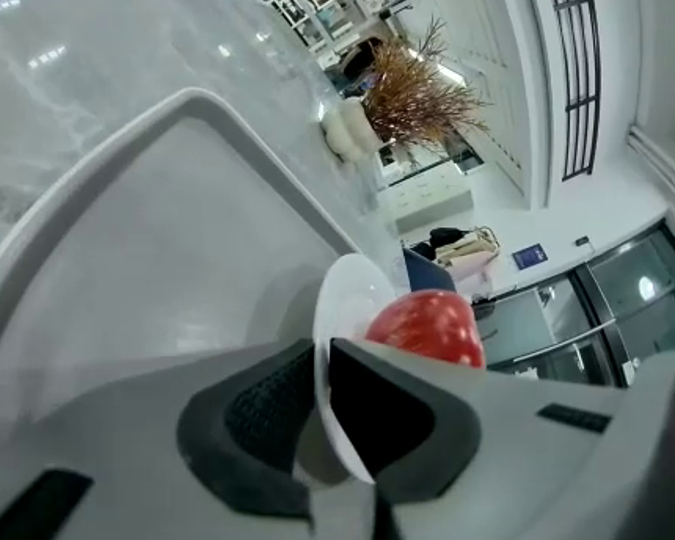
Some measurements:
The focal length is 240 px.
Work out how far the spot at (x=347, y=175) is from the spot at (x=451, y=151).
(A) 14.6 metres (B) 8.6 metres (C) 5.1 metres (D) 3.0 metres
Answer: C
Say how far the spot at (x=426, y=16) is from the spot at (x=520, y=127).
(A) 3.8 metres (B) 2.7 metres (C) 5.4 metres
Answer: B
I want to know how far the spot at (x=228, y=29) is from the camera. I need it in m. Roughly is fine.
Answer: 0.2 metres.
